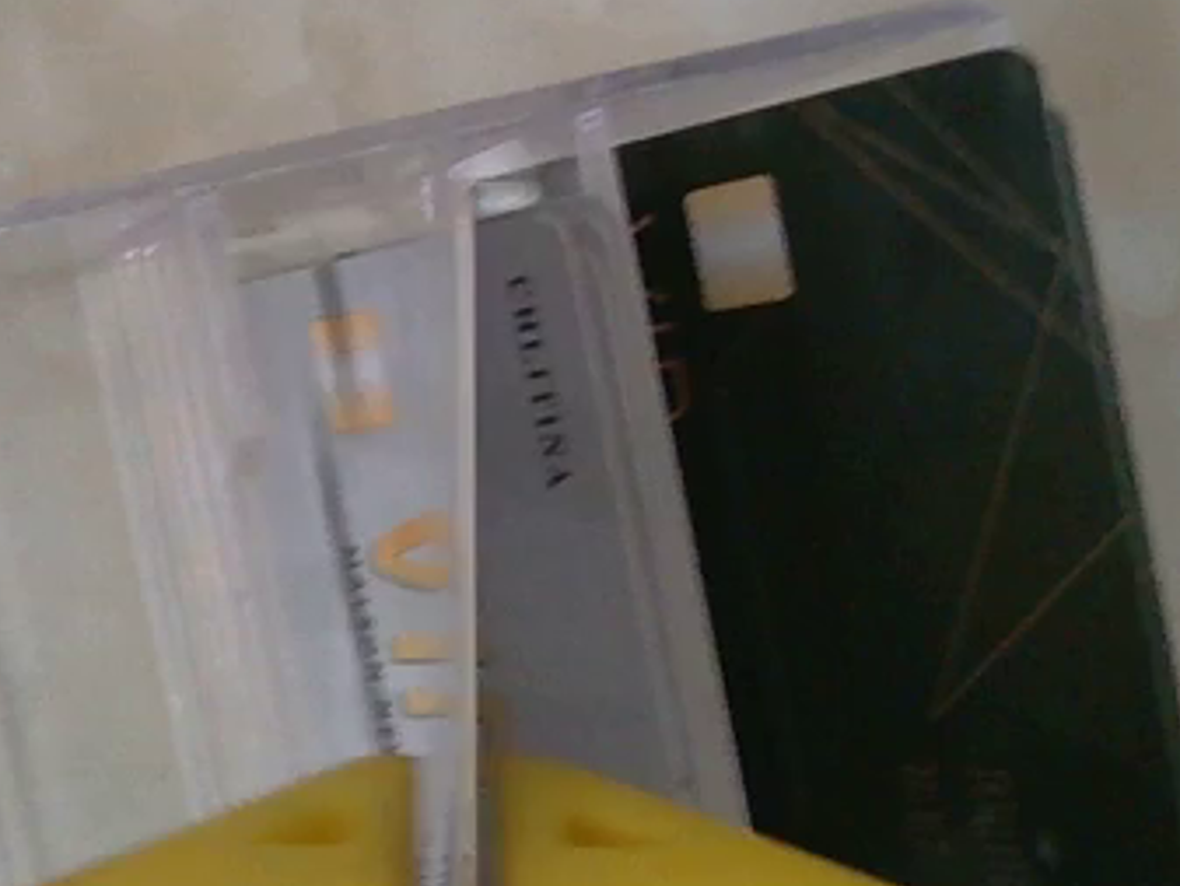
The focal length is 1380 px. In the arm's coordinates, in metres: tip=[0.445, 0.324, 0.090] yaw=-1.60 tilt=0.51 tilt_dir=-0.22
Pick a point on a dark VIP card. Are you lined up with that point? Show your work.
Dark VIP card: at (880, 337)
Where the gripper would land: (414, 708)
Error right in the image ≈ 0.037 m
Error up in the image ≈ 0.034 m
Image right, in the arm's axes = (cos(yaw), sin(yaw)) = (cos(-1.60), sin(-1.60)) = (-0.029, -1.000)
Image up, in the arm's axes = (-sin(yaw), cos(yaw)) = (1.000, -0.029)
Move = error right · image right + error up · image up = 0.037 · (-0.029, -1.000) + 0.034 · (1.000, -0.029) = (0.033, -0.038) m
New position = tip + move = (0.445, 0.324) + (0.033, -0.038) = (0.478, 0.286) m
Length of the move = √(0.033² + (-0.038)²) = 0.050 m
Lined up (within 0.02 m)? 0.050 ≥ 0.02, so no
